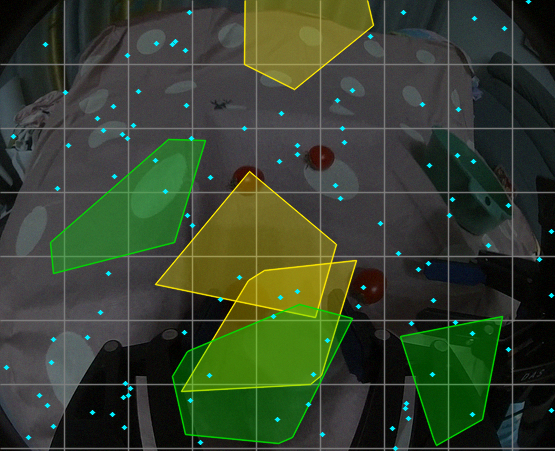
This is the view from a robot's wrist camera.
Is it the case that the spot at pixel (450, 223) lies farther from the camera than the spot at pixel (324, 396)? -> yes
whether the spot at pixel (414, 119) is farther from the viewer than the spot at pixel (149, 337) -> yes
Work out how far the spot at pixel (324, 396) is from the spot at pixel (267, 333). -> 5.6 centimetres
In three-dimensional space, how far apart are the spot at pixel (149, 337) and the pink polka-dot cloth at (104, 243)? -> 10.0 centimetres
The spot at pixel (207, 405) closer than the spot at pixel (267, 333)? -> yes
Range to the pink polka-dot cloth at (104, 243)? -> 14.4 centimetres
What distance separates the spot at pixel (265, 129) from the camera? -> 24.0 centimetres
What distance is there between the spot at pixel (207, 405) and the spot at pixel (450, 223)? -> 27.9 centimetres
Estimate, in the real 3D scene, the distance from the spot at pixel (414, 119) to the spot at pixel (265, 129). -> 46.9 centimetres
